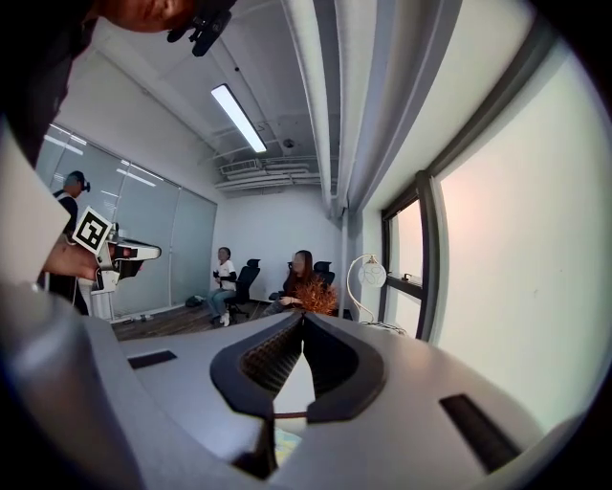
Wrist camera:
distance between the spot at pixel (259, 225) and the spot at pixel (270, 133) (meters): 1.92
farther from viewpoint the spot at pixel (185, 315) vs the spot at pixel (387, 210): spot at pixel (185, 315)
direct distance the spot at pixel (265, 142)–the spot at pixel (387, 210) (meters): 2.30
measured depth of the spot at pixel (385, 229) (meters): 1.72
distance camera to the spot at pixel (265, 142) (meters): 2.22
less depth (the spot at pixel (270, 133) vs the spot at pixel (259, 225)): spot at pixel (270, 133)
